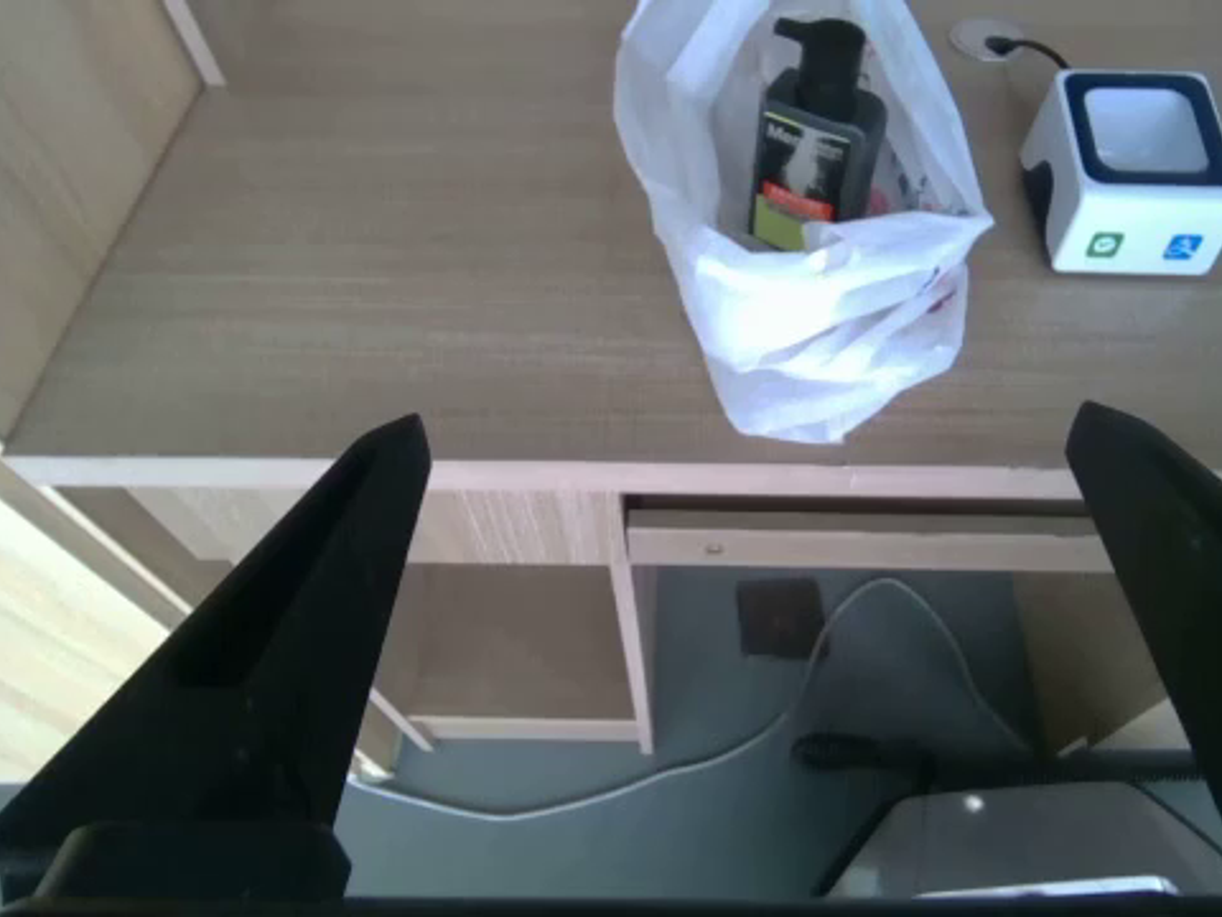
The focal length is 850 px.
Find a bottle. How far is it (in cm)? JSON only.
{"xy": [823, 118], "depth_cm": 42.2}
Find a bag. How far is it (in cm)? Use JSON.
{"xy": [828, 322], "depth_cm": 37.4}
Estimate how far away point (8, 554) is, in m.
0.494
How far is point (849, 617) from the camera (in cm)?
111.4
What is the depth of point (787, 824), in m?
0.982
